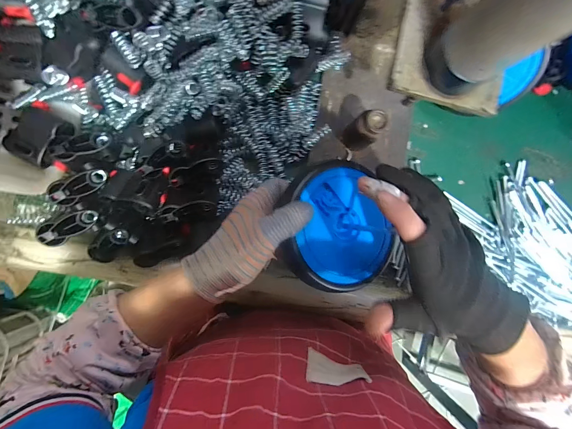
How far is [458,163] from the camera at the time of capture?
443 mm

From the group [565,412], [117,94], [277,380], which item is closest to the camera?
[277,380]

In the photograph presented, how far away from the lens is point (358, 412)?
0.733 ft

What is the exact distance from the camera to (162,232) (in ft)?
1.086

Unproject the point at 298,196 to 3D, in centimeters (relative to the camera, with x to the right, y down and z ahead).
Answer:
(1.2, -1.6, 26.3)

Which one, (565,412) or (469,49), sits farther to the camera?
(565,412)

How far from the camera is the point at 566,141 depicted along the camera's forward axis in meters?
0.460

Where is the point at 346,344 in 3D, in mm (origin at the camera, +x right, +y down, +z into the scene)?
(69, 149, 323)

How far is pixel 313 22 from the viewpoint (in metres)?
0.358

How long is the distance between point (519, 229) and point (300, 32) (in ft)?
1.400

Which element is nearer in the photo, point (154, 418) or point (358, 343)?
point (154, 418)

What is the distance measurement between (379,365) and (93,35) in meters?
0.484

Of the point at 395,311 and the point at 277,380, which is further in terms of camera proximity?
the point at 277,380

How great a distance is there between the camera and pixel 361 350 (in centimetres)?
31.9

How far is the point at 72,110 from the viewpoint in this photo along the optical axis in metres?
0.356

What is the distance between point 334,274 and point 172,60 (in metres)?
0.307

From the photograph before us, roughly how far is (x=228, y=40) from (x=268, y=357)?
346 millimetres

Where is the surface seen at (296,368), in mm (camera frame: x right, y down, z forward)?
(10, 142, 260)

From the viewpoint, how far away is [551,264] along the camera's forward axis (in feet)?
1.411

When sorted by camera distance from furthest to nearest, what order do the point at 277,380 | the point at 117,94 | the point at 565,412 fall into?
1. the point at 117,94
2. the point at 565,412
3. the point at 277,380

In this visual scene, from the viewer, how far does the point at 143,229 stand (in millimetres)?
327

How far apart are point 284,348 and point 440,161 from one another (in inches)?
14.41

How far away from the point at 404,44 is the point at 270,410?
289mm
